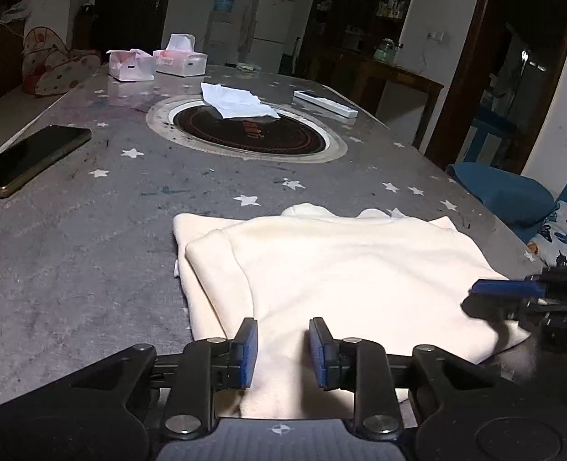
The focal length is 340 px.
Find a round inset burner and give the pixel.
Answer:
[248,134]

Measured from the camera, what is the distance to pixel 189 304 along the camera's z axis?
18.4cm

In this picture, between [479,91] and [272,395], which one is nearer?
[272,395]

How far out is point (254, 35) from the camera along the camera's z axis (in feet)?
12.850

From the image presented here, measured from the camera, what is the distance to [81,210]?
24.2 cm

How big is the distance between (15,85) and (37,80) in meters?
0.646

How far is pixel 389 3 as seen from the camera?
2.829 metres

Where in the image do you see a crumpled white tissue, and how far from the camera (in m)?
[237, 102], 0.597 m

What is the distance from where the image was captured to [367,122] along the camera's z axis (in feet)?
2.379

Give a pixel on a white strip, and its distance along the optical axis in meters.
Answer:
(326, 103), 0.720 meters

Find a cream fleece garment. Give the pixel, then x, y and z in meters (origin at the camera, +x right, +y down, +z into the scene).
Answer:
(349, 270), at (0.043, 0.026, 0.216)

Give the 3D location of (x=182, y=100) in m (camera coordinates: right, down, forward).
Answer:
(-0.182, -0.235, 0.563)

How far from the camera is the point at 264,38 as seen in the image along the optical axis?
13.076ft

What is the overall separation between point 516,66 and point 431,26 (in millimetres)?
1488

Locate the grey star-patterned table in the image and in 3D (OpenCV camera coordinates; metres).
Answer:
(75, 251), at (-0.144, 0.014, 0.203)

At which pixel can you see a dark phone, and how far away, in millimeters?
(29, 161), 270 millimeters

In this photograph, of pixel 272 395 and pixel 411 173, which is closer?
pixel 272 395

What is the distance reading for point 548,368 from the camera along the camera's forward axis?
0.201m

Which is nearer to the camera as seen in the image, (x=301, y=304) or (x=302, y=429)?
(x=302, y=429)

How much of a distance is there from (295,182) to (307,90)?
2.018 ft

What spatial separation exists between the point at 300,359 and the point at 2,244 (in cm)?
22.6

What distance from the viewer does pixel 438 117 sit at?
2.332 meters

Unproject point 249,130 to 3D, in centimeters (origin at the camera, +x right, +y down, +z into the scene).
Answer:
(-5.1, -15.2, 49.9)
